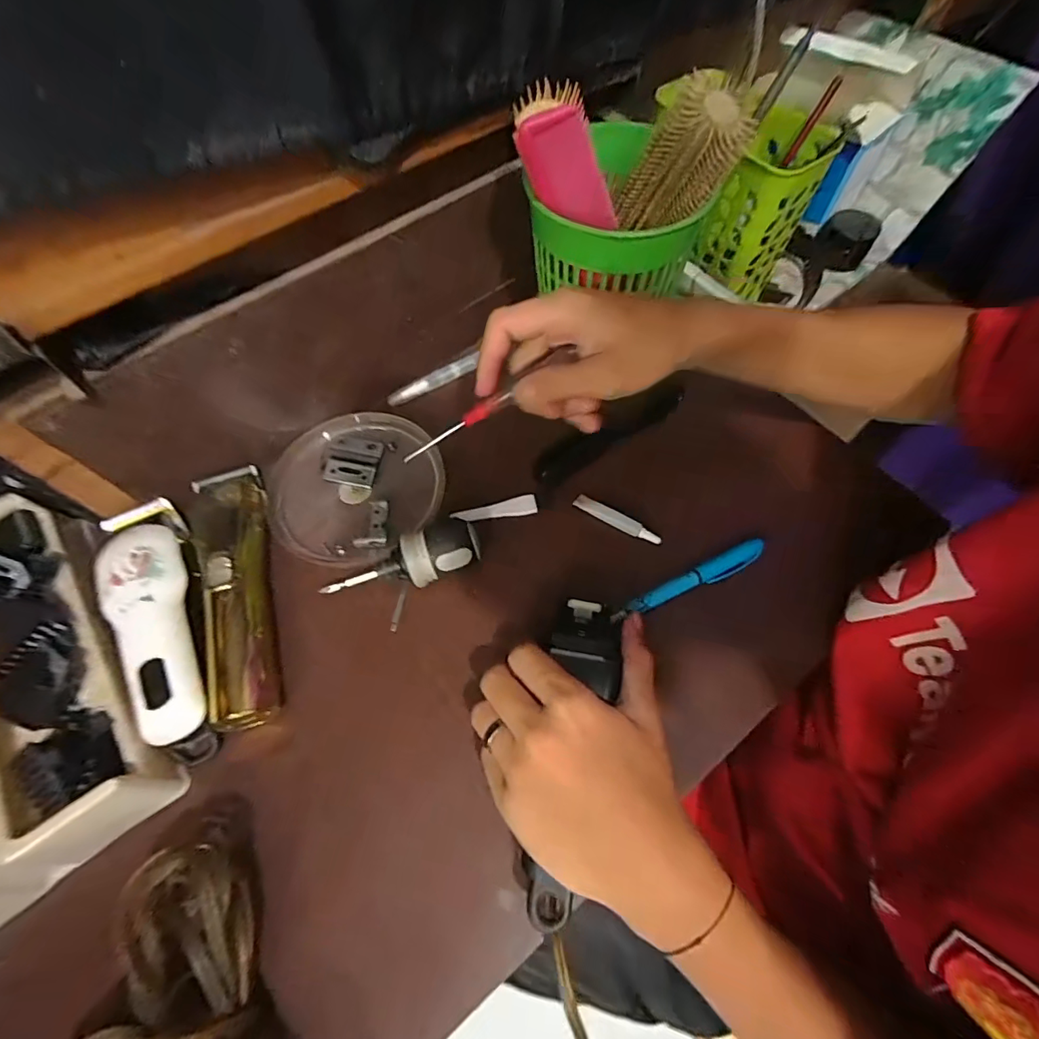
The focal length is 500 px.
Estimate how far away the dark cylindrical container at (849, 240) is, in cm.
52.4
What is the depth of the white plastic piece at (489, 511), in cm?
37.8
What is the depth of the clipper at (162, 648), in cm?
32.4
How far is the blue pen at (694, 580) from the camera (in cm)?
34.2
